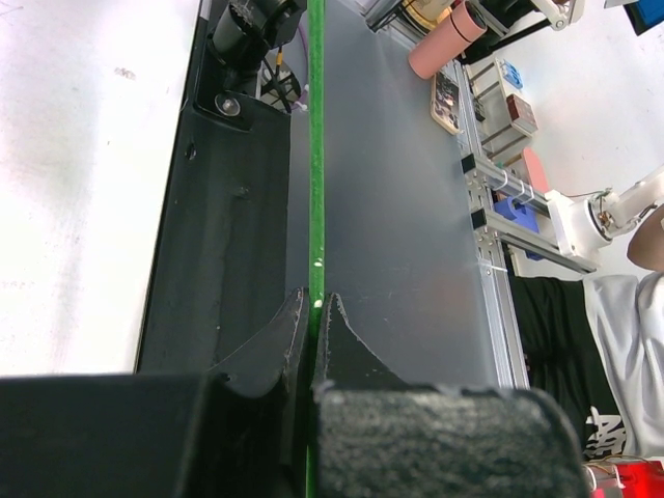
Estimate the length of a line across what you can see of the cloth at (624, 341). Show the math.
True span ~ 30.3 cm
Edge pixels: (624, 276), (624, 421)
Apparent span = 421 - 276 = 145 px
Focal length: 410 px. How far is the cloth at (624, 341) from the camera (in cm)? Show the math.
Distance from the camera = focal length * true span / apparent span = 410 * 30.3 / 145 = 85.7 cm
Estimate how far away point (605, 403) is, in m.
0.790
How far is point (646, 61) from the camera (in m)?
1.954
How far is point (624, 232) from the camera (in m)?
0.835
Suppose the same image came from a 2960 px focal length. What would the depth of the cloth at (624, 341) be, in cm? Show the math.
Distance from the camera = focal length * true span / apparent span = 2960 * 30.3 / 145 = 618.5 cm
